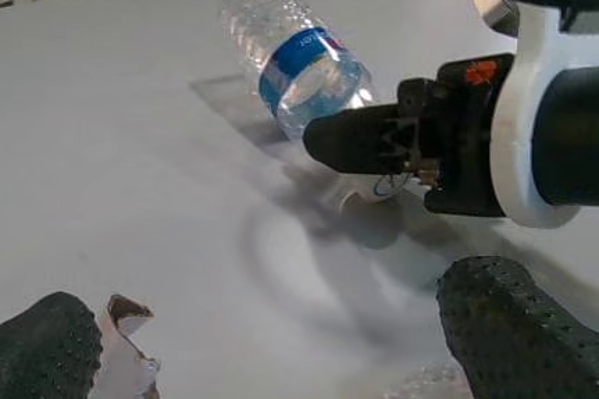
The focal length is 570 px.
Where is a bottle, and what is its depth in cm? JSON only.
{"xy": [307, 78], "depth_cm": 28.6}
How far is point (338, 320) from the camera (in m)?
0.224
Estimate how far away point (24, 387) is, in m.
0.072
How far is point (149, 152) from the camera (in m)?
0.317
